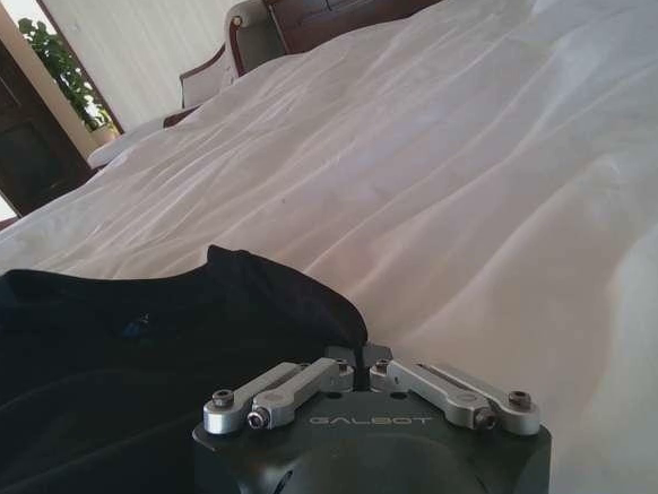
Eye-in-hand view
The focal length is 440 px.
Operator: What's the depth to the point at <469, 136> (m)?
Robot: 0.383 metres
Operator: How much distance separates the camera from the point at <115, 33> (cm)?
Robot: 365.7 centimetres
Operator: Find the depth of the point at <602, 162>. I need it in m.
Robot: 0.271 metres
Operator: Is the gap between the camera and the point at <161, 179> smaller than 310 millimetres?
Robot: no
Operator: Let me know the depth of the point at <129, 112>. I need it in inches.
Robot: 159.8 inches
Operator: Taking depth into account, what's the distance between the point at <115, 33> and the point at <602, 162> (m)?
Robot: 4.252 metres
